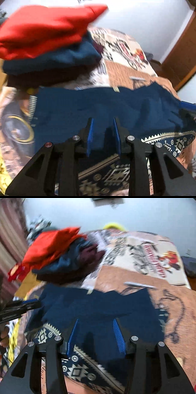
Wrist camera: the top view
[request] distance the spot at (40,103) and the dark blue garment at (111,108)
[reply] approx. 15.2 centimeters
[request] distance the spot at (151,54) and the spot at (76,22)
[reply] approx. 162.7 centimeters
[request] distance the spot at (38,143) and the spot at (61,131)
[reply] approx. 5.4 centimeters
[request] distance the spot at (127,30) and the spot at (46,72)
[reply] approx. 145.6 centimeters
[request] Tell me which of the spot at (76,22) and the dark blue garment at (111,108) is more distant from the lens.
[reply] the dark blue garment at (111,108)
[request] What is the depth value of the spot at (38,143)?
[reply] approx. 12.5 centimeters
